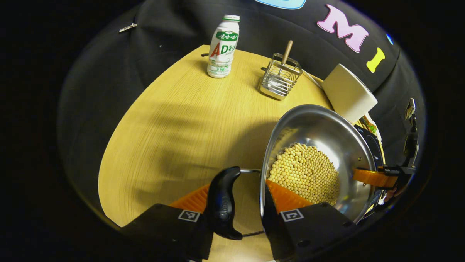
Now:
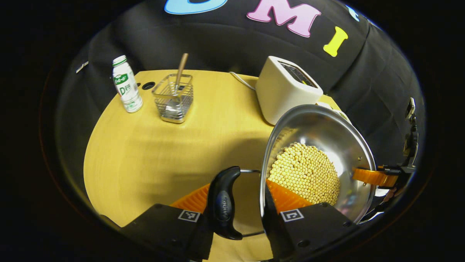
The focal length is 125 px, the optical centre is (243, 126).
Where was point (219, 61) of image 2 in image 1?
hidden
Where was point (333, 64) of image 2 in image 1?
[371, 79]
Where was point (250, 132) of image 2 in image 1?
hidden
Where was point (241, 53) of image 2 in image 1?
[307, 53]
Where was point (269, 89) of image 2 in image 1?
[342, 91]
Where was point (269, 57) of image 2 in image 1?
[340, 65]
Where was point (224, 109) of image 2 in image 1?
[308, 99]
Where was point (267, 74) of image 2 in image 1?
[337, 79]
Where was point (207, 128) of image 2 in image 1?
hidden
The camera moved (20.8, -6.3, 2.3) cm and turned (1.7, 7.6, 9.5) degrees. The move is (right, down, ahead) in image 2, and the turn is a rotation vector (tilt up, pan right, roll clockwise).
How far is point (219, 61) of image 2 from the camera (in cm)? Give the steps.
In image 1: hidden, so can't triangulate
Depth by eye ≈ 55.1 cm
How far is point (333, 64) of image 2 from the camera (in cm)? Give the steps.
In image 1: (371, 79)
Lens distortion: too large to triangulate
Depth by eye ≈ 59.5 cm
